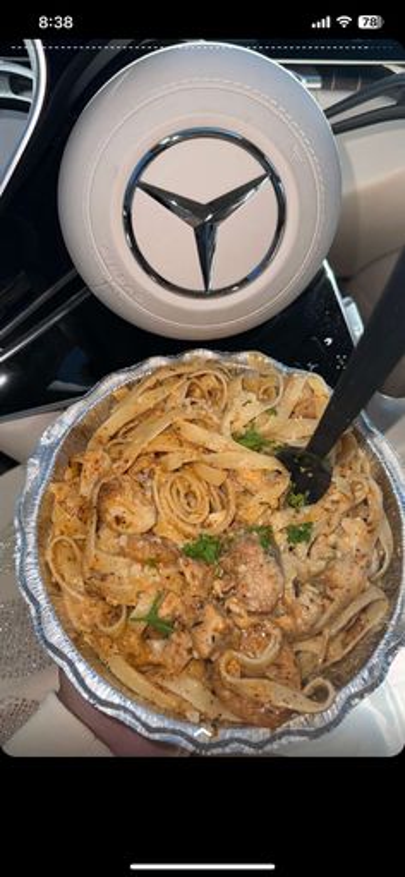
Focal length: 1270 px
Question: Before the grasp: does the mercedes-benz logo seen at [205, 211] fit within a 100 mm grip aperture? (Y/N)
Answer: Y.

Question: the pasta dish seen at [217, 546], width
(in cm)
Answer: 20.3 cm, roughly.

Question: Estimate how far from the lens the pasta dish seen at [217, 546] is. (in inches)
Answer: 27.4 in.

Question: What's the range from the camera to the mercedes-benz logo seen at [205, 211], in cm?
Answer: That's 65.0 cm.

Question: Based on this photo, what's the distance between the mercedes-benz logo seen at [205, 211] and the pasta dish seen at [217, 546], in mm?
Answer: Approximately 181 mm.

